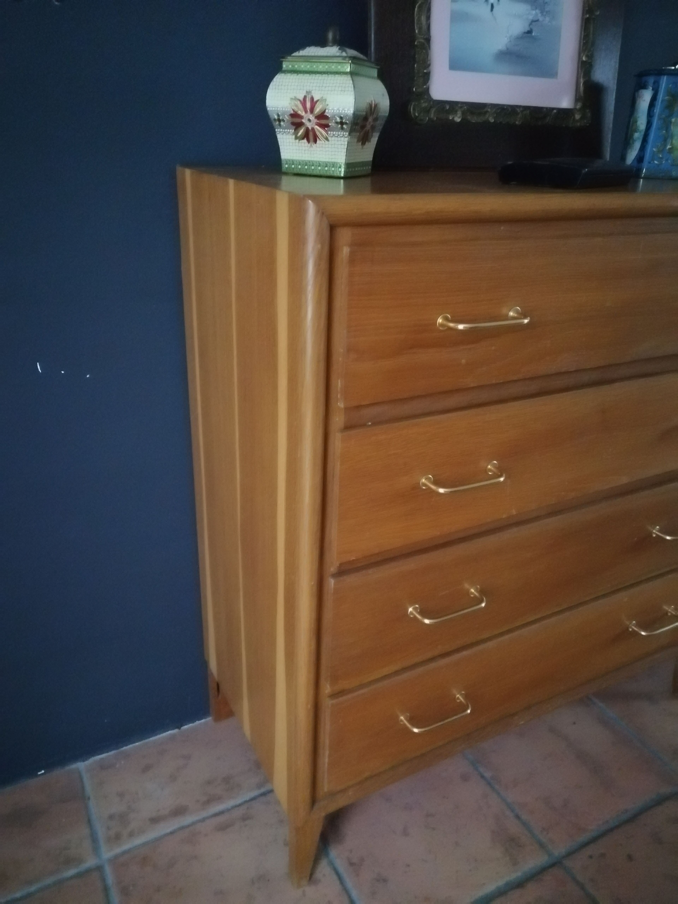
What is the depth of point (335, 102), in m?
0.888
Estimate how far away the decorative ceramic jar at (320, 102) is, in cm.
95.1
